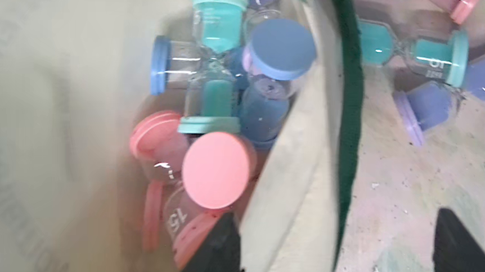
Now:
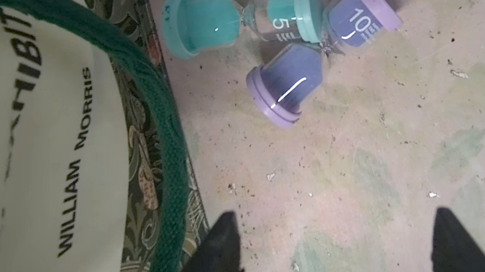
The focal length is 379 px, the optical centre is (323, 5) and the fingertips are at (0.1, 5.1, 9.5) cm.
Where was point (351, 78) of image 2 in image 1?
[465, 125]
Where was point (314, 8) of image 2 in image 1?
[466, 60]
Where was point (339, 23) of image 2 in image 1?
[481, 78]
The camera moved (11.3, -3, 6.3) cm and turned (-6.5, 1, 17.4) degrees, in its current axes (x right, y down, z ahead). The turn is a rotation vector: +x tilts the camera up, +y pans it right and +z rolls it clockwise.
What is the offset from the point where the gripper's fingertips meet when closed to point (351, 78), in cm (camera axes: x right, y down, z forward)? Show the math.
In image 1: (465, 125)
Lens distortion: small
Corrected for the turn = (465, 125) rotated by (6.5, -1, -17.4) degrees = (477, 34)
Shift in x = 477 − 351 = 126 px
Pixels from centre = 477 − 323 = 154 px
Depth = (focal length × move right − pixels from centre × move ahead) / shift = (379 × 11.3 − 154 × 6.3) / 126 = (4282.7 − 970.2) / 126 = 3312.5 / 126 = 26.3 cm
Right of the camera ≈ 1.9 cm
Down from the camera ≈ 4.8 cm
Offset = (right, down, depth) − fingertips = (1.9, 4.8, 26.3) − (0.1, 5.1, 9.5) = (1.8, -0.3, 16.8) cm
Between the fingers? no
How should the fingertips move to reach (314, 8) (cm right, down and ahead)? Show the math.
In image 1: (466, 60)
Lens distortion: small
Corrected for the turn = (466, 60) rotated by (6.5, -1, -17.4) degrees = (461, -27)
Shift in x = 461 − 314 = 147 px
Pixels from centre = 461 − 323 = 138 px
Depth = (focal length × move right − pixels from centre × move ahead) / shift = (379 × 11.3 − 138 × 6.3) / 147 = (4282.7 − 869.4) / 147 = 3413.3 / 147 = 23.2 cm
Right of the camera = (x − centre x) × depth / focal length = (314 − 323) × 23.2 / 379 = -0.6 cm
Down from the camera = (y − centre y) × depth / focal length = (8 − 5) × 23.2 / 379 = 0.2 cm
Offset = (right, down, depth) − fingertips = (-0.6, 0.2, 23.2) − (0.1, 5.1, 9.5) = (-0.7, -4.9, 13.7) cm
Between the fingers? no
